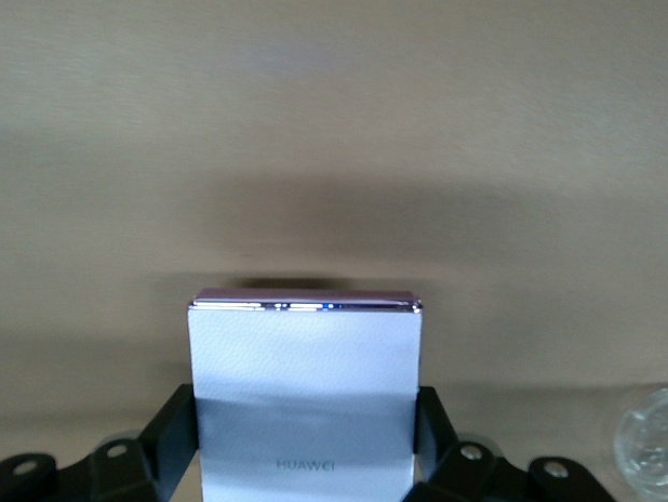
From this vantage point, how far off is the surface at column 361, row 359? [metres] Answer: I'd estimate 0.131 m.
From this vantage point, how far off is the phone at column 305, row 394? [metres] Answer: I'd estimate 0.133 m.
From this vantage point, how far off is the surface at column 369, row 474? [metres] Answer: I'd estimate 0.138 m.
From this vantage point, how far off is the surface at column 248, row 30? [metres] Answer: I'd estimate 0.148 m.
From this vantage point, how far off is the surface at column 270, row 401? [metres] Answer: I'd estimate 0.134 m.
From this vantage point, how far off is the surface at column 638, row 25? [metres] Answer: I'd estimate 0.161 m.
